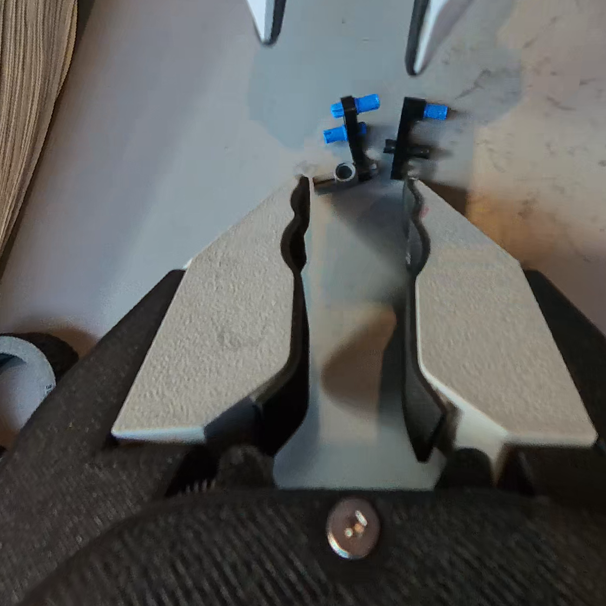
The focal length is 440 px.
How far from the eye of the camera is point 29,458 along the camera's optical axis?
71 mm

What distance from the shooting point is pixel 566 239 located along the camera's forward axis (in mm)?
135

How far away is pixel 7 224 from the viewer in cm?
17.0

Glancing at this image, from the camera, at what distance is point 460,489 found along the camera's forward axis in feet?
0.193

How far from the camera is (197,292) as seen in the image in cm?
9.2

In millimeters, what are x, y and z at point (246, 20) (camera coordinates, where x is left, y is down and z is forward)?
(22, -115, 162)

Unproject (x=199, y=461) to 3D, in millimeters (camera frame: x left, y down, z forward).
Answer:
(14, 21, 71)

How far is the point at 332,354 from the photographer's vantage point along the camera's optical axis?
0.488 ft

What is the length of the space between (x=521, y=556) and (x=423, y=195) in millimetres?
86

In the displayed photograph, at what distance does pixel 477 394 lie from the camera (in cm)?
6.9

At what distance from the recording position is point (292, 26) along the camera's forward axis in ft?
0.518

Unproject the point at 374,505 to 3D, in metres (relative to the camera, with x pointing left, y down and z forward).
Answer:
(-0.009, 0.023, 0.057)

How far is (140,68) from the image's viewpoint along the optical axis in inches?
6.65
